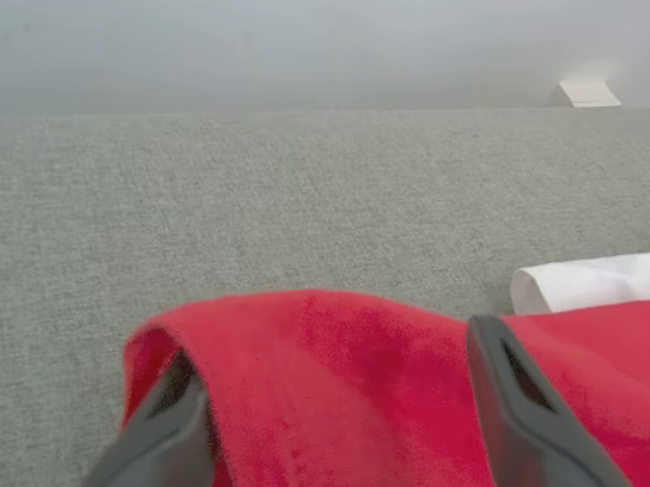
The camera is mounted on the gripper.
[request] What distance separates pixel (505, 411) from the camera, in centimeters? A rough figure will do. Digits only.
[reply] 8
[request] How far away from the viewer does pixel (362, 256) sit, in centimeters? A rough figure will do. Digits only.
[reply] 24
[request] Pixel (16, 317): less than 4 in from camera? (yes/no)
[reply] No.
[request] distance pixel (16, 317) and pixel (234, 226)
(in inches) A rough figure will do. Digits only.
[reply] 3
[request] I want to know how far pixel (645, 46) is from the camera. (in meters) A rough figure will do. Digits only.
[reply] 0.68
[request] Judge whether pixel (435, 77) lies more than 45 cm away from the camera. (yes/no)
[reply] Yes.
